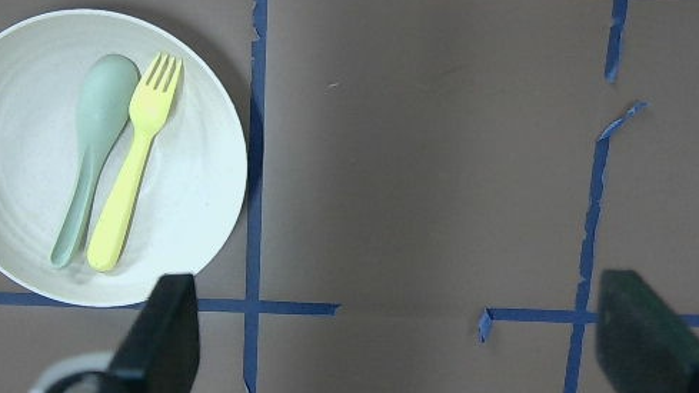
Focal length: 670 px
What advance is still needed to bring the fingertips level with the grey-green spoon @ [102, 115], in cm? The grey-green spoon @ [102, 115] is 28.1cm ahead.
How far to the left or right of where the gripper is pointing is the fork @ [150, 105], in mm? Estimate: 147mm to the left.
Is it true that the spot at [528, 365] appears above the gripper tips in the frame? No.
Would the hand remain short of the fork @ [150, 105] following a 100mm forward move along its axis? Yes.
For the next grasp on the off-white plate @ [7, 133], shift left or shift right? Pretty sure it's left.
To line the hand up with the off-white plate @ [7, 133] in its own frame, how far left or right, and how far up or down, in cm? It's 24.9cm to the left and 2.6cm down.
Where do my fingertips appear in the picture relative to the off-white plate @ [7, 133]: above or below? The fingertips appear below the off-white plate @ [7, 133] in the picture.
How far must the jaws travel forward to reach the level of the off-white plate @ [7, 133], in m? 0.291m.
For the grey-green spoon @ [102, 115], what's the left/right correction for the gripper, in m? Close to 0.180m to the left.
